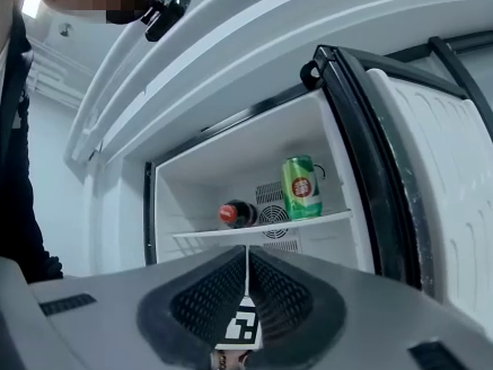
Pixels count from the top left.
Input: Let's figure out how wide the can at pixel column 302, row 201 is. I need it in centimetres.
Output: 5.9 centimetres
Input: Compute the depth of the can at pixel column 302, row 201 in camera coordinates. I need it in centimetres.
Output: 26.5 centimetres
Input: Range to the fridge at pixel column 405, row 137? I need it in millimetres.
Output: 116 millimetres
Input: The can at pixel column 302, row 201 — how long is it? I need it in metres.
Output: 0.105 metres
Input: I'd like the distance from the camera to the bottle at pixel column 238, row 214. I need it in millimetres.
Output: 299 millimetres
